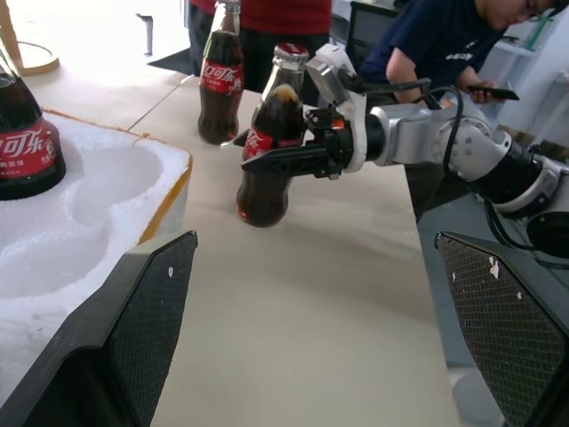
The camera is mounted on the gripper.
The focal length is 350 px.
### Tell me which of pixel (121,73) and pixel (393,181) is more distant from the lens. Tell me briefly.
Farther: pixel (121,73)

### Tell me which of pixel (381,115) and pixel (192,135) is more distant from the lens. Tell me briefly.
Farther: pixel (192,135)

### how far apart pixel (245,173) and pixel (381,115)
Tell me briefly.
Around 15 cm.

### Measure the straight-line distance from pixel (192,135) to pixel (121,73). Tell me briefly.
23 cm

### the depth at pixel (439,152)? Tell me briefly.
Pixel (439,152) sits about 36 cm away.

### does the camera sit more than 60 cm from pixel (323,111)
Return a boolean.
False

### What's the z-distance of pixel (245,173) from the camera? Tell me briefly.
Estimated at 35 cm.

